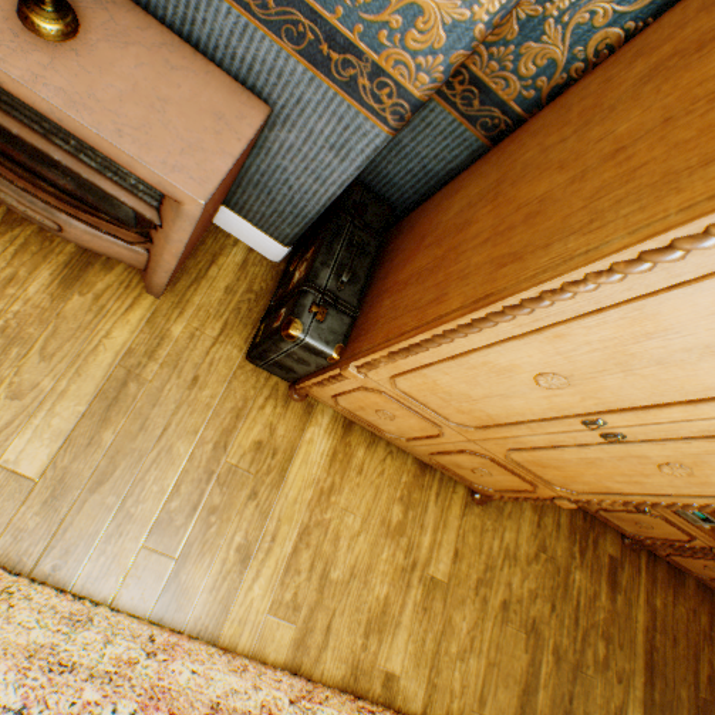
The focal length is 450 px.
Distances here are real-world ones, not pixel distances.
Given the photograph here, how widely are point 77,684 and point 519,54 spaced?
8.70 ft

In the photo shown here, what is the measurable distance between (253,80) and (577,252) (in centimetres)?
123

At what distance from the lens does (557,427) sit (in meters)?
1.70

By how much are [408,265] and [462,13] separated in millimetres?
882

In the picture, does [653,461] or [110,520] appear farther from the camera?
[110,520]

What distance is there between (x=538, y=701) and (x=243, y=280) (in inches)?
110

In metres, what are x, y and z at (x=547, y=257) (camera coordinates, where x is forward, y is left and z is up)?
(1.12, -0.46, 0.25)

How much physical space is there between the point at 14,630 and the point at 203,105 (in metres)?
1.88

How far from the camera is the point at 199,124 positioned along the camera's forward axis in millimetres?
1383

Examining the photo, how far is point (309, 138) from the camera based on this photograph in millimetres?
1652

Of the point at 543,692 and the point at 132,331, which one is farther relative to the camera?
the point at 543,692

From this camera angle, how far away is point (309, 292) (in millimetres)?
1852

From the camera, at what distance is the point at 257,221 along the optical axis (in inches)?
86.2

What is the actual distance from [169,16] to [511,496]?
2653 mm

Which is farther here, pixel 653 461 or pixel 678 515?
pixel 678 515

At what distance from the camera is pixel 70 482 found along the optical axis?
5.79 ft

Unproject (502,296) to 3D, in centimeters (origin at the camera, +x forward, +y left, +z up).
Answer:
(119, -37, 16)

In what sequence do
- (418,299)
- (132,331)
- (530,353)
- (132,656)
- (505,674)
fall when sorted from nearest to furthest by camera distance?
(530,353)
(418,299)
(132,656)
(132,331)
(505,674)

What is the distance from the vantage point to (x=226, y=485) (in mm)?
2075

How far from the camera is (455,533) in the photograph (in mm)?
2680

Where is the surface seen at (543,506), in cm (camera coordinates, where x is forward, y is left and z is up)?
(309, -119, -94)

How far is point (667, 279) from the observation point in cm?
96

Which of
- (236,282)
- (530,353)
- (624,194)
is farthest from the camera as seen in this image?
(236,282)
